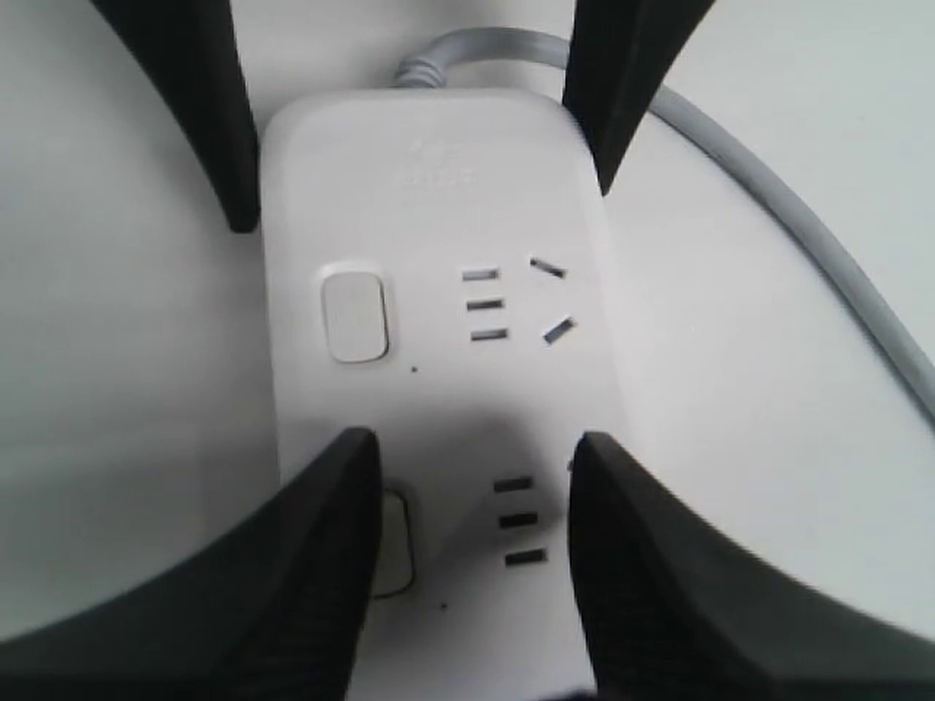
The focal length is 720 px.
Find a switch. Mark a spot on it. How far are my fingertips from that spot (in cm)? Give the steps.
Where the fingertips would meet: at (475, 522), depth ≈ 12.0 cm
Switch: at (352, 295), depth ≈ 13.6 cm
Ahead = object depth - fingertip depth = 13.6 - 12.0 = 1.6 cm
Right of the fingertips ≈ -2.3 cm
Down from the fingertips ≈ -3.8 cm
Straight-line distance = sqrt(ahead^2 + right^2 + down^2) = sqrt(1.6^2 + (-2.3)^2 + (-3.8)^2) = 4.7 cm
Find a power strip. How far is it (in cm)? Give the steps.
Position in the image: (436, 241)
Opposite edges: (276, 405), (619, 384)
Apparent size = sqrt((619 - 276)^2 + (405 - 384)^2) = 344 px
Real size ≈ 6.5 cm
Distance from the camera = focal length * real size / apparent size = 720 * 6.5 / 344 = 13.6 cm
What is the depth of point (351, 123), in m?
0.146
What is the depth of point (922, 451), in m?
0.183
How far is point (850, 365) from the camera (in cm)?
18.6
